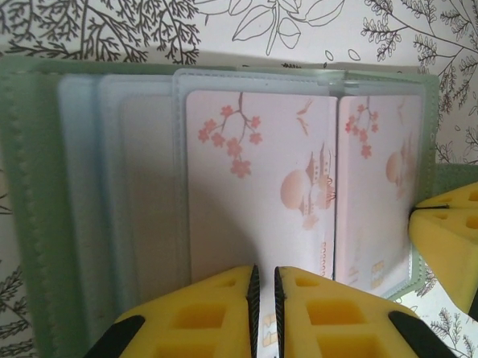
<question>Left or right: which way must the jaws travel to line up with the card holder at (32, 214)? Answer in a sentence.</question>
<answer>Relative to the end effector, the card holder at (32, 214) falls on the left.</answer>
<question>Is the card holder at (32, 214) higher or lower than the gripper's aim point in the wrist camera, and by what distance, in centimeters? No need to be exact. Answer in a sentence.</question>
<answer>Relative to where the jaws point in the wrist view, the card holder at (32, 214) is 3 centimetres up.</answer>
